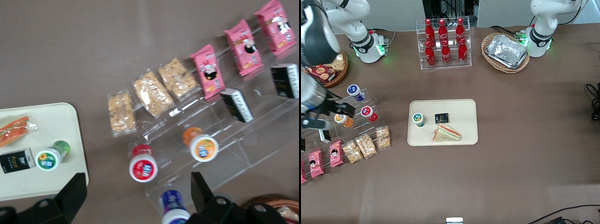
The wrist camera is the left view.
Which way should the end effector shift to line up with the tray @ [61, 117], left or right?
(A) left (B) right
(A)
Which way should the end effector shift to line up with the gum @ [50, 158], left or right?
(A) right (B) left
(B)
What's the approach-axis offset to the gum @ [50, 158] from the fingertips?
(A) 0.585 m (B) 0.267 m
(B)
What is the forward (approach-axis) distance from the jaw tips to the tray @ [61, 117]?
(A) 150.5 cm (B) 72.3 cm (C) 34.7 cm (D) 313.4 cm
(C)
